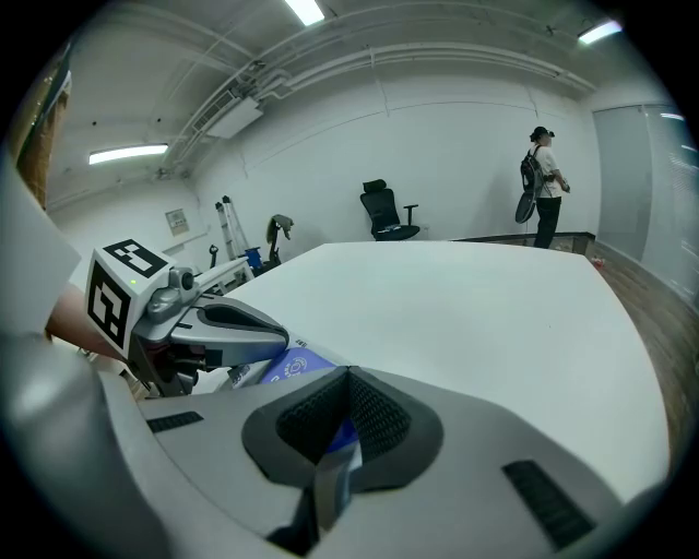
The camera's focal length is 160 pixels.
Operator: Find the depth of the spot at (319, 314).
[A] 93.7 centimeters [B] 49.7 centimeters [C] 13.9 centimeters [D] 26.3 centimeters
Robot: D
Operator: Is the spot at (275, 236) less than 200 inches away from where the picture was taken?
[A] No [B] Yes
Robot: B
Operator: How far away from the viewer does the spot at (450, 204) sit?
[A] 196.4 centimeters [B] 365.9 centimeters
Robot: A
